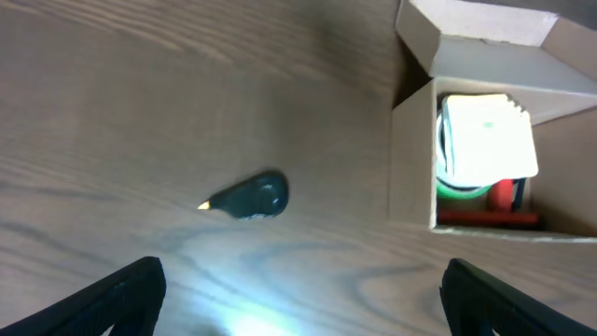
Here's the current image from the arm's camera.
sideways offset of the box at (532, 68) from fingertips = 9.8 inches to the right
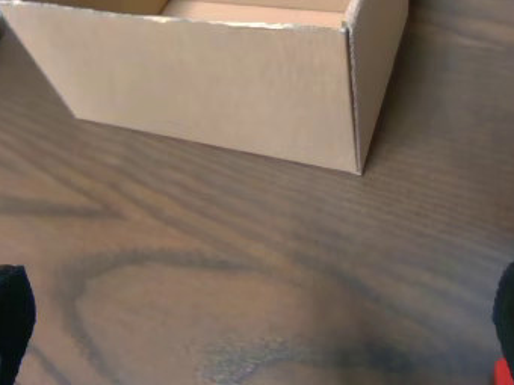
sideways offset of the box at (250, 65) from fingertips = 0.2 inches to the left
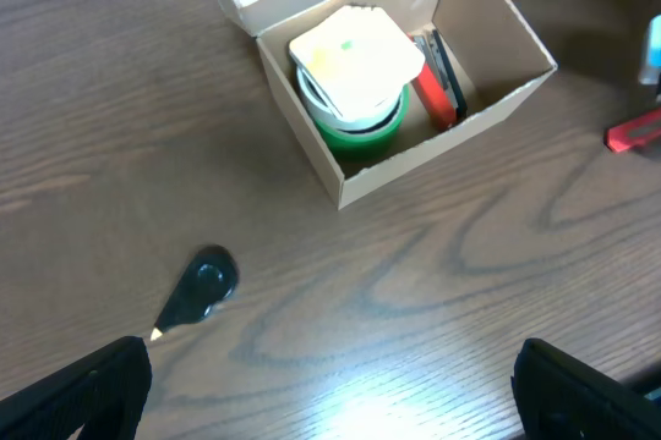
sideways offset of the small yellow spiral notepad from fingertips = 0.9 inches to the right
